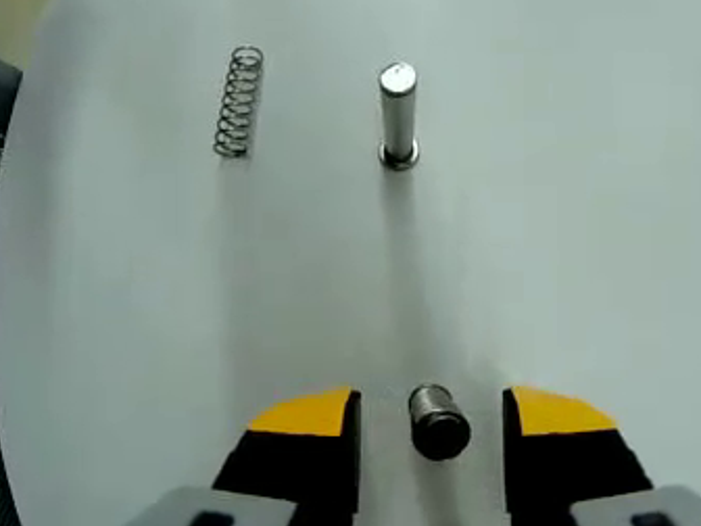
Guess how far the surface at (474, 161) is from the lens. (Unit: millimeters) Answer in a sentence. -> The depth of the surface at (474, 161) is 176 millimeters.
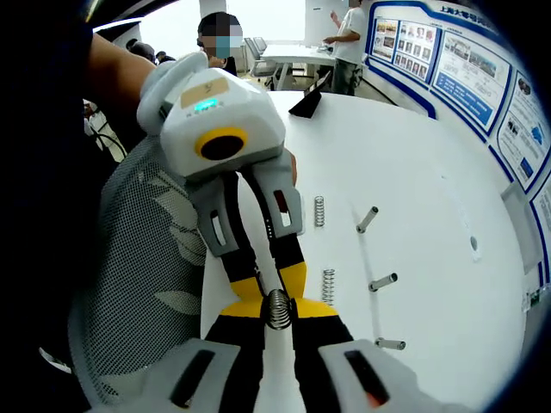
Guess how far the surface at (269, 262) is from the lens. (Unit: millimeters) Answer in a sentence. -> The depth of the surface at (269, 262) is 249 millimeters.
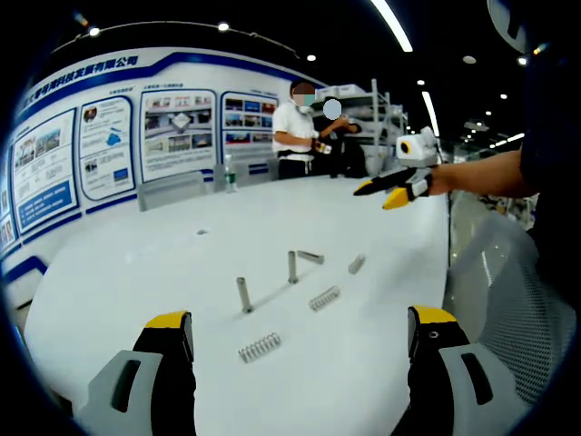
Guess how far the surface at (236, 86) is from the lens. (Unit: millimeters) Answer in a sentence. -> The depth of the surface at (236, 86) is 1998 millimeters.
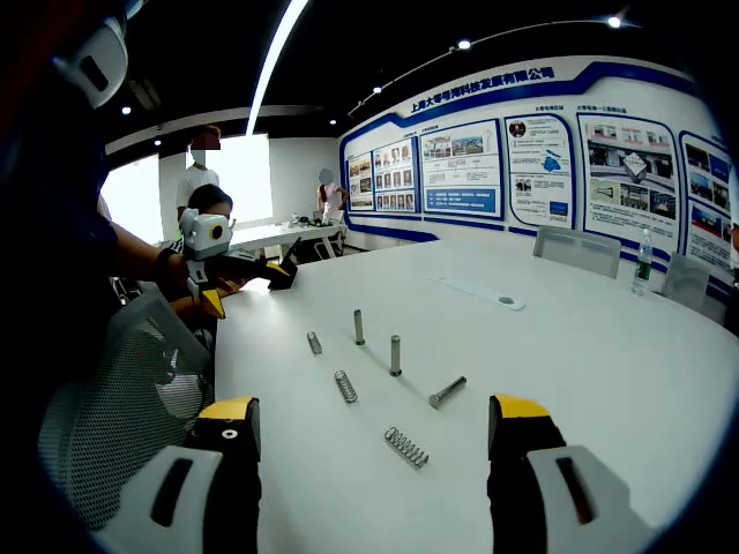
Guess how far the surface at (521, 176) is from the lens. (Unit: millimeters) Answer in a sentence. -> The depth of the surface at (521, 176) is 1781 millimeters.
